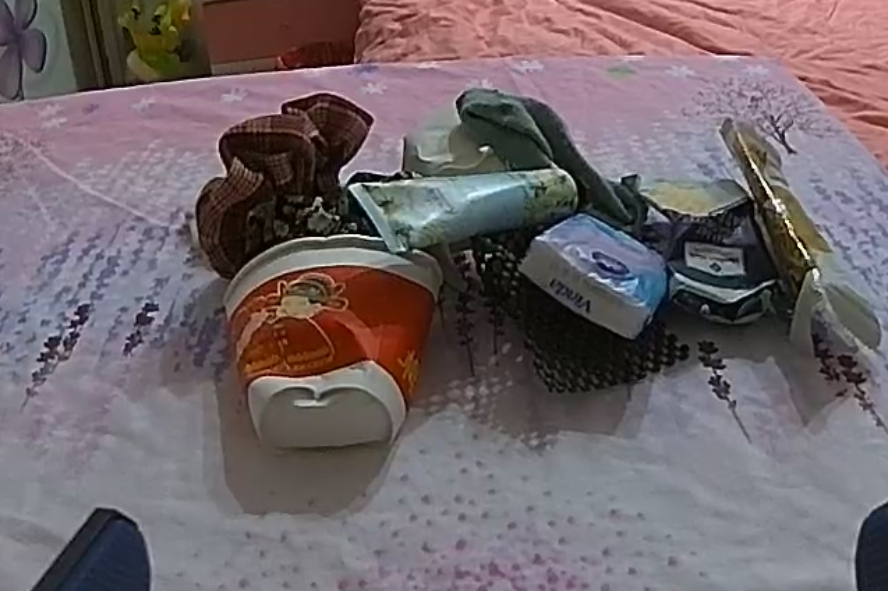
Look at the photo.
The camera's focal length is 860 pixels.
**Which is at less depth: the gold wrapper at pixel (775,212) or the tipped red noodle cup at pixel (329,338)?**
the tipped red noodle cup

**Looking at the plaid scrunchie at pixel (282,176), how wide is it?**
4.7 centimeters

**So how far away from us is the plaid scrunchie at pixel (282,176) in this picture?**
37.2 centimeters

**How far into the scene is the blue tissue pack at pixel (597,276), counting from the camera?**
32.9 centimeters

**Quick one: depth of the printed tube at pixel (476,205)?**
34.5 centimeters

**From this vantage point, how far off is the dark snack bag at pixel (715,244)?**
37.9 centimeters

